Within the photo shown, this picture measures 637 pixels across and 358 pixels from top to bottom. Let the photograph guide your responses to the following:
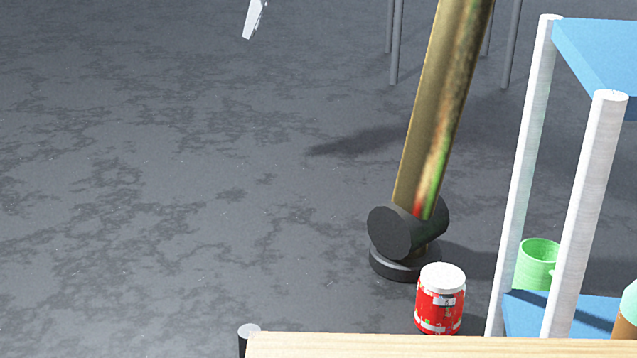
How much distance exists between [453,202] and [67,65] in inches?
61.17

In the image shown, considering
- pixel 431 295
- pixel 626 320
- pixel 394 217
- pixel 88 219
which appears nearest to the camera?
pixel 626 320

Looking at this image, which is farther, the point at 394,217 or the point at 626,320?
the point at 394,217

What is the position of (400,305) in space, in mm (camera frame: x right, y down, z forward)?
(148, 229, 1180)

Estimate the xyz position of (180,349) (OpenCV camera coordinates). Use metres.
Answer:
(-0.224, 0.279, 1.068)

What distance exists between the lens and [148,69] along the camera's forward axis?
233.9 centimetres

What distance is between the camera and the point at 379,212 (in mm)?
1220

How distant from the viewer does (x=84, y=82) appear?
7.239ft

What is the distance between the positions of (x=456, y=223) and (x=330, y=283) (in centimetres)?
36.1

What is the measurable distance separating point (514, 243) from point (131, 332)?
2.290 feet

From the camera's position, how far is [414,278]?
123.4 cm

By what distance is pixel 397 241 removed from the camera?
47.64 inches

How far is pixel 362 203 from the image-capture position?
4.951 feet

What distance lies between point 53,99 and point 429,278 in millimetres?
1471

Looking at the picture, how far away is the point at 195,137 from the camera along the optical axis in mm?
1822

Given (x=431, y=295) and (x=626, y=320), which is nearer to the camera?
(x=626, y=320)

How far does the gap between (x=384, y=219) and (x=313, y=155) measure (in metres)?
0.55

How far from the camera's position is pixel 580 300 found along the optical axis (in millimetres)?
698

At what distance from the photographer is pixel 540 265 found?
44.45 inches

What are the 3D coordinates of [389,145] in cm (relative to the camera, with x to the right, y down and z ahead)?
(19.4, -9.1, 179.6)

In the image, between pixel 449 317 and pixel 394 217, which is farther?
pixel 394 217

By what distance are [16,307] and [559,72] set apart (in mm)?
1986

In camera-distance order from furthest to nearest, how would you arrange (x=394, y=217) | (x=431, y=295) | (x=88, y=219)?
1. (x=88, y=219)
2. (x=394, y=217)
3. (x=431, y=295)
